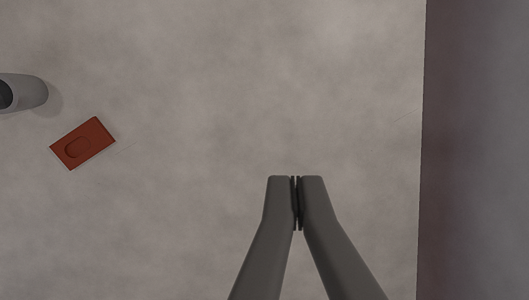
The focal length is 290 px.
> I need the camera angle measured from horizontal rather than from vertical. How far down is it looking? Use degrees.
75
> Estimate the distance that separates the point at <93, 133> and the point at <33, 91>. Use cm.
7.2
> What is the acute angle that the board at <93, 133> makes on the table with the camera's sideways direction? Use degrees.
32
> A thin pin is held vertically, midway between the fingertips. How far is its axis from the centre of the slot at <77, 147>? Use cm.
23.5
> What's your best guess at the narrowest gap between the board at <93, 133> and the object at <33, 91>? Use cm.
4.3
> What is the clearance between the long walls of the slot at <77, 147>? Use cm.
1.9
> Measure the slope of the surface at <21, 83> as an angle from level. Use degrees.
88
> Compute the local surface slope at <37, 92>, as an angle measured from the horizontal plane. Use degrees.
86
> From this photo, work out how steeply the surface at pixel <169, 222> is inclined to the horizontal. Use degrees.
0
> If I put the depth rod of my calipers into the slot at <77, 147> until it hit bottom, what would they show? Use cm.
0.4
